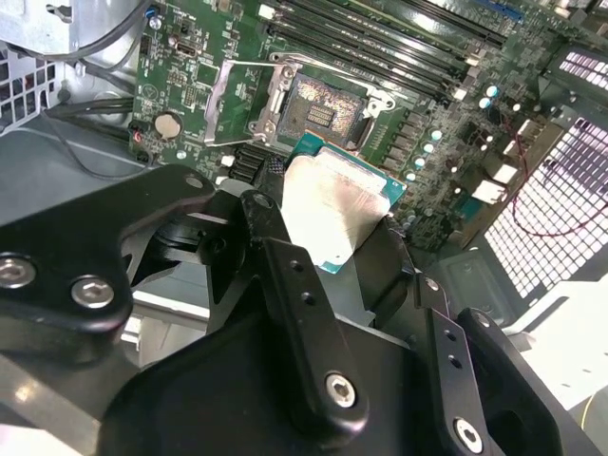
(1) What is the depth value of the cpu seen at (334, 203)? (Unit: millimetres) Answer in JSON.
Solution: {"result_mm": 143}
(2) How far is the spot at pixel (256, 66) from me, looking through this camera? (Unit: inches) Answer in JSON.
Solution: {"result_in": 11.0}
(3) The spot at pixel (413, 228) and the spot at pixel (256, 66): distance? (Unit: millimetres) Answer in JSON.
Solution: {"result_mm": 203}
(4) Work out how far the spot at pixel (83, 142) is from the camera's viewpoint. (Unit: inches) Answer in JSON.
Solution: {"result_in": 12.4}
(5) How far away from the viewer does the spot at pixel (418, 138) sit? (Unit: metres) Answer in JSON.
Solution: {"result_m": 0.310}
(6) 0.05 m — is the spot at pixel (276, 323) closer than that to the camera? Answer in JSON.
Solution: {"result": false}
